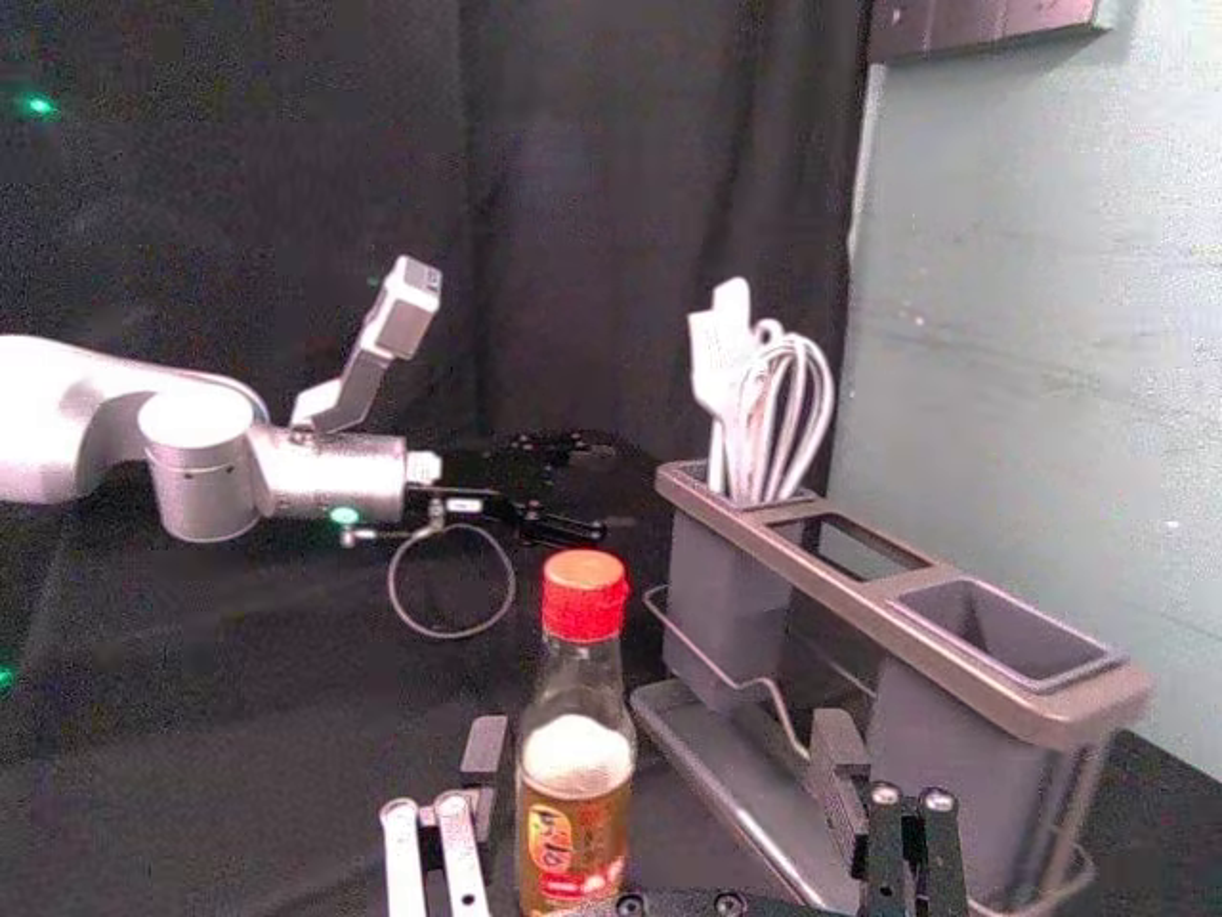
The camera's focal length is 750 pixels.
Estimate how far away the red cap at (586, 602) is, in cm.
27.8
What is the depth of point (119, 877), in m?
0.340
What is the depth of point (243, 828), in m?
0.370
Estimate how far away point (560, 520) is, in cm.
48.2
